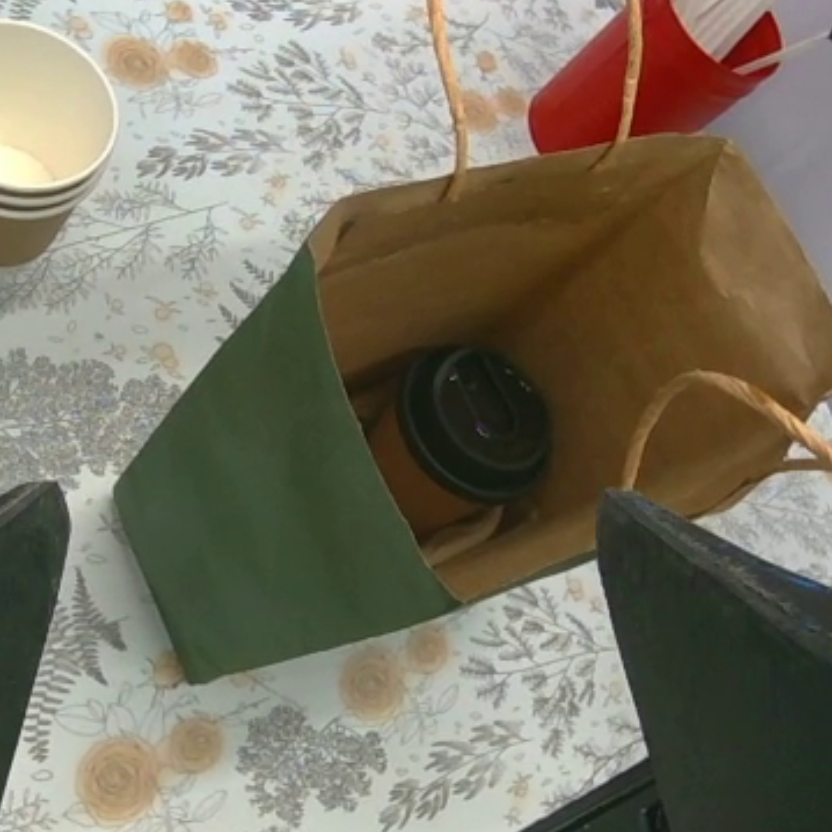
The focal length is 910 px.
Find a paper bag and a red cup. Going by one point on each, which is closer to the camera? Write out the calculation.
Paper bag: pixel (629, 265), depth ~ 41.5 cm
Red cup: pixel (687, 89), depth ~ 61.0 cm
Depths: 41.5 < 61.0
Answer: paper bag
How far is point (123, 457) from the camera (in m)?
0.495
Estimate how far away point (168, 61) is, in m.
0.594
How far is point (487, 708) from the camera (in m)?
0.537
